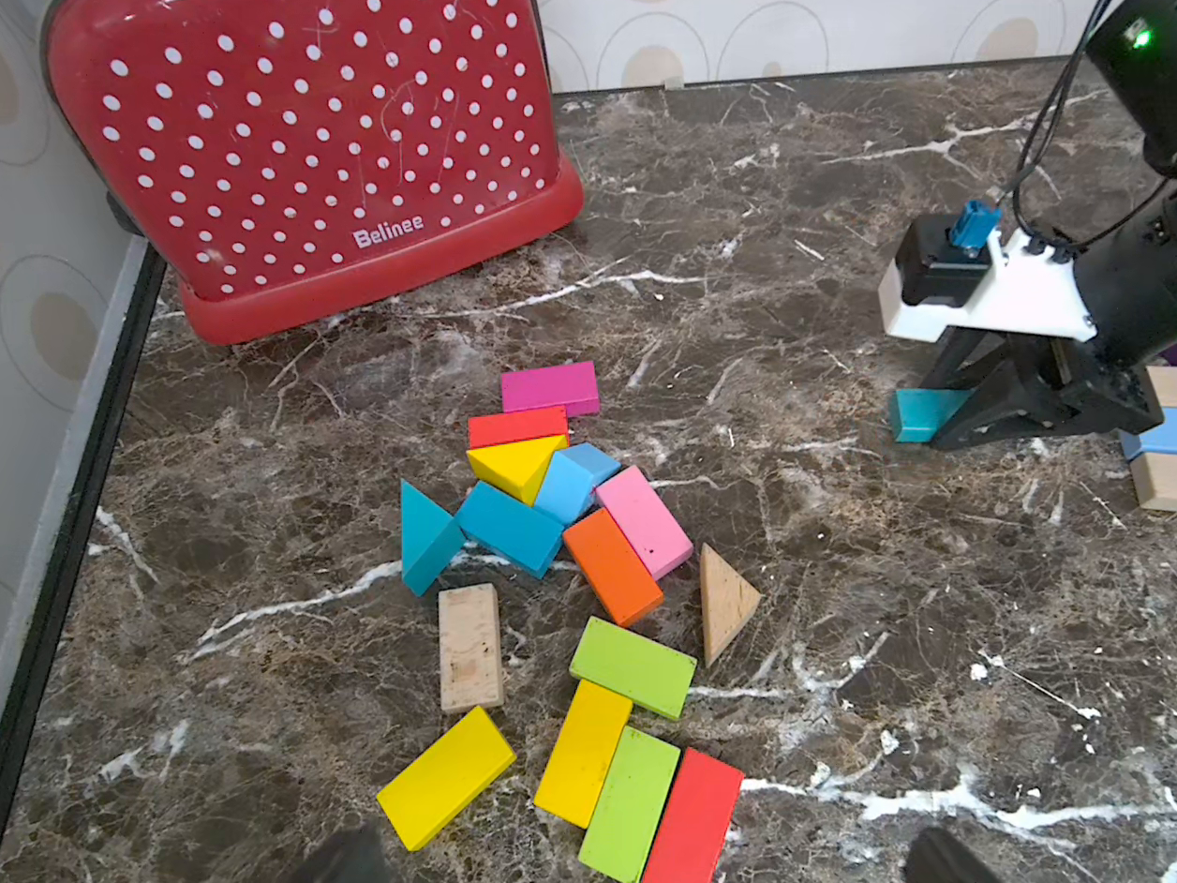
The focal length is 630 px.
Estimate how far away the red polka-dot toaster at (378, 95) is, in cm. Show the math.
Physical size ≈ 24.1 cm
Edges: (96, 167), (542, 54)
Size in pixels = √((542 − 96)² + (167 − 54)²) = 460 px
Distance from the camera = focal length × physical size ÷ size in pixels = 630 × 24.1 ÷ 460 = 33.0 cm
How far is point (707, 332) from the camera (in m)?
0.43
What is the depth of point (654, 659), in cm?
32.3
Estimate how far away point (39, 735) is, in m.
0.33
